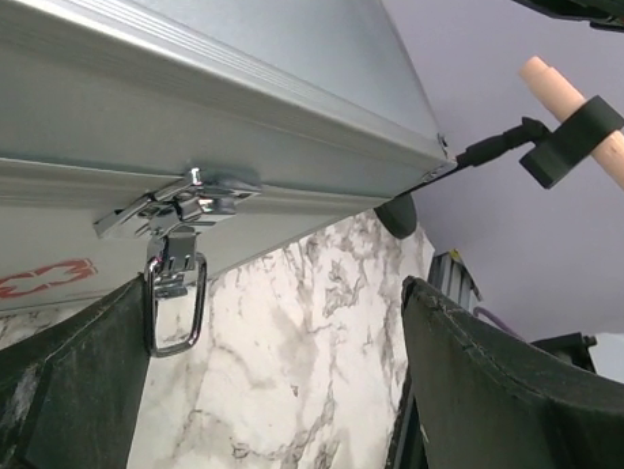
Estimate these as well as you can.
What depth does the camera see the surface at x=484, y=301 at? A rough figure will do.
Roughly 80 cm from the viewpoint.
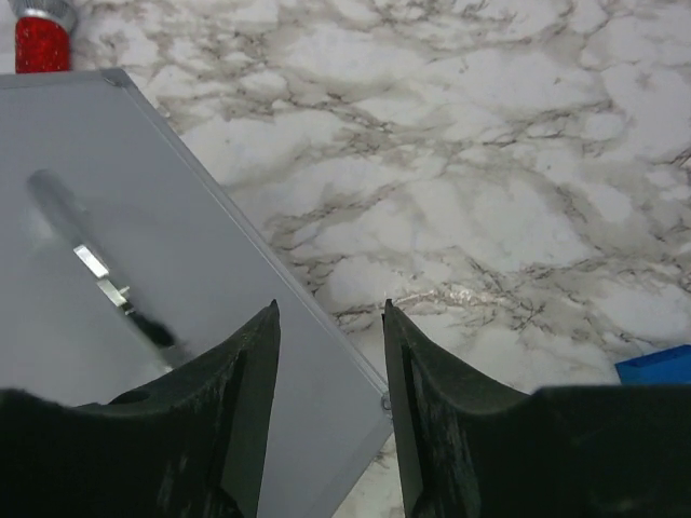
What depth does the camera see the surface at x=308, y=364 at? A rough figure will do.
Roughly 21 cm from the viewpoint.
